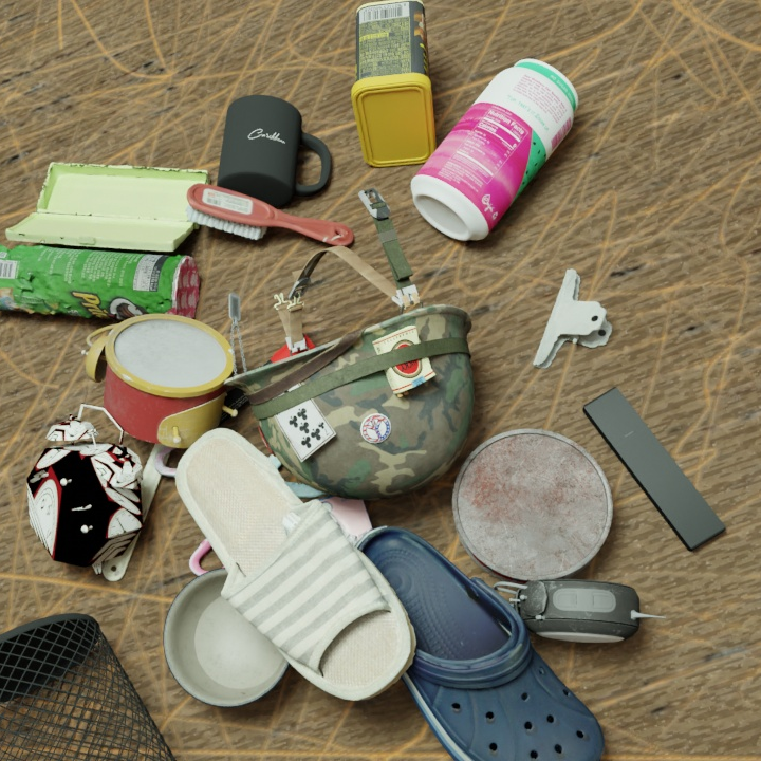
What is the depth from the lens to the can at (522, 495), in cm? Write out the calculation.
Opposite edges: (452, 504), (612, 504)
Real size across the view ≈ 13.8 cm
Size in the image = 612 − 452 = 160 px
Focal length ≈ 970 px
Depth = focal length × real size / size in the image = 970 × 13.8 / 160 = 83.7 cm
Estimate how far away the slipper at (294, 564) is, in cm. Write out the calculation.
Opposite edges: (182, 455), (402, 675)
Real size across the view ≈ 25.7 cm
Size in the image = √((402 − 182)² + (675 − 455)²) = 311 px
Depth = focal length × real size / size in the image = 970 × 25.7 / 311 = 80.2 cm
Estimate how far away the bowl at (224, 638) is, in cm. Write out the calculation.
Opposite edges: (182, 589), (256, 700)
Real size across the view ≈ 11.7 cm
Size in the image = √((256 − 182)² + (700 − 589)²) = 133 px
Depth = focal length × real size / size in the image = 970 × 11.7 / 133 = 85.3 cm
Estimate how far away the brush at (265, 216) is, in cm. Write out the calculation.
Opposite edges: (186, 197), (349, 246)
Real size across the view ≈ 17.0 cm
Size in the image = √((349 − 186)² + (246 − 197)²) = 170 px
Depth = focal length × real size / size in the image = 970 × 17.0 / 170 = 97.0 cm
